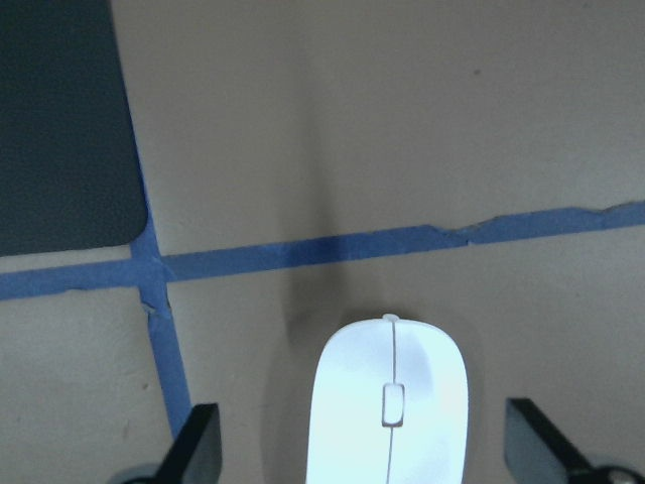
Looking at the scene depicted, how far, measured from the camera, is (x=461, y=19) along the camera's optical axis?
15.4 centimetres

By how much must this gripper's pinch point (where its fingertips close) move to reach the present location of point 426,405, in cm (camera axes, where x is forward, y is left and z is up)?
(0.6, -2.4, 0.0)

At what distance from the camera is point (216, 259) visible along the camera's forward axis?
0.17 meters

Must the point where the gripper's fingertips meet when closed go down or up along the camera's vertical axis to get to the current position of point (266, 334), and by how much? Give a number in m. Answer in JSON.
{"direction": "up", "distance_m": 0.023}

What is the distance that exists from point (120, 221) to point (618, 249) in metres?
0.18

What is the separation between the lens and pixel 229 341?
0.585 feet

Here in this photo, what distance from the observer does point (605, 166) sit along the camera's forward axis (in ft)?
0.56

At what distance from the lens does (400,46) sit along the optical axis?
0.15m

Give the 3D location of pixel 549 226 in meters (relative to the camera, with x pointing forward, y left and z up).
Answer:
(0.174, -0.084, 0.006)

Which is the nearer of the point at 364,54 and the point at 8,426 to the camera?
the point at 364,54

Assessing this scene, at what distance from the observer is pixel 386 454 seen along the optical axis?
16.7cm

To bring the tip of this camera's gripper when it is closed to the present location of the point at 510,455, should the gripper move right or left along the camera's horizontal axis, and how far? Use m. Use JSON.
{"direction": "right", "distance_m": 0.044}

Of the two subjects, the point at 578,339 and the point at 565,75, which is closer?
the point at 565,75

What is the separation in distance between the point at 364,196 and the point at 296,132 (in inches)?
1.27

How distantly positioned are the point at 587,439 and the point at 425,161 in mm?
141

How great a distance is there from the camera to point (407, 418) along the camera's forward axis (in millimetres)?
166

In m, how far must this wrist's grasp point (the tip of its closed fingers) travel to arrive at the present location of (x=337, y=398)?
0.009

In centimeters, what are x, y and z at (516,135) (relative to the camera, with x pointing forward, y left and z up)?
(16.5, -6.7, 3.7)

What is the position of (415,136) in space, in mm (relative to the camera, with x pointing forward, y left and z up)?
(163, -32, 37)

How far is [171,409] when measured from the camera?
184mm

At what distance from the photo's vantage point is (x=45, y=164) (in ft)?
0.52

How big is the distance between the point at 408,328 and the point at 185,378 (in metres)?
0.09

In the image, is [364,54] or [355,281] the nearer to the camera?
[364,54]

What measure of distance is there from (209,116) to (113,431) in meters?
0.13

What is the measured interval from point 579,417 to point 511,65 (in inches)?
5.76
